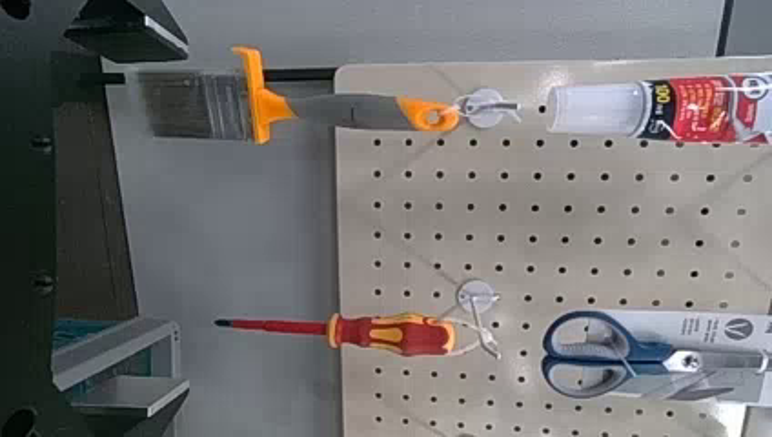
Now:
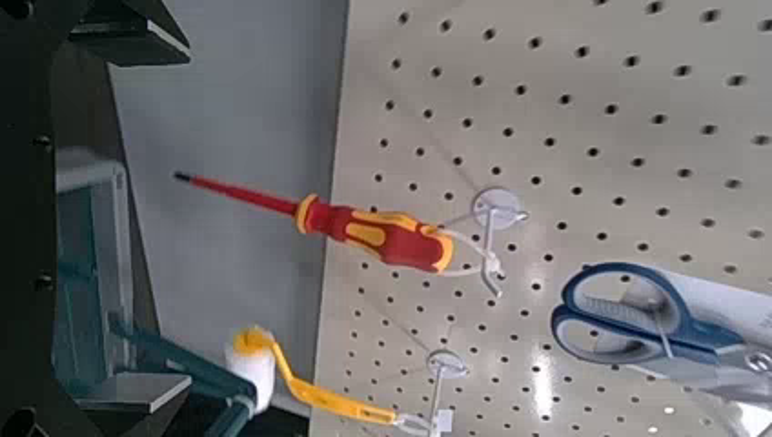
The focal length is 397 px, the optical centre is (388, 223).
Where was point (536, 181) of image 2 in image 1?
[499, 268]
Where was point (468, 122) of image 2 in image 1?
[439, 236]
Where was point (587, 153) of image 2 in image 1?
[529, 241]
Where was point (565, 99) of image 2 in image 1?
[503, 206]
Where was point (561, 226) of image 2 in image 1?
[528, 298]
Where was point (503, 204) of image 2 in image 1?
[479, 292]
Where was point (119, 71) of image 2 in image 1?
[138, 248]
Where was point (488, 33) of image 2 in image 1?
[439, 174]
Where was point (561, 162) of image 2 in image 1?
[513, 251]
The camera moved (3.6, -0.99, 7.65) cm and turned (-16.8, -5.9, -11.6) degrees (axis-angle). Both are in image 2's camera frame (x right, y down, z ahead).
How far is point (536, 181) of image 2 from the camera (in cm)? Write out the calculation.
In image 1: (499, 268)
Lens distortion: small
With the camera's turn undone = (499, 268) rotated by (16.8, 5.9, 11.6) degrees = (545, 178)
Disparity in x = 545 − 536 = 9 px, too small to triangulate
Depth by eye ≈ 28.6 cm
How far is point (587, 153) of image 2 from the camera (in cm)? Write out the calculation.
In image 1: (529, 241)
Lens distortion: small
With the camera's turn undone = (529, 241) rotated by (16.8, 5.9, 11.6) degrees = (585, 156)
Disparity in y = 156 − 153 = 3 px, too small to triangulate
Depth by eye ≈ 26.6 cm
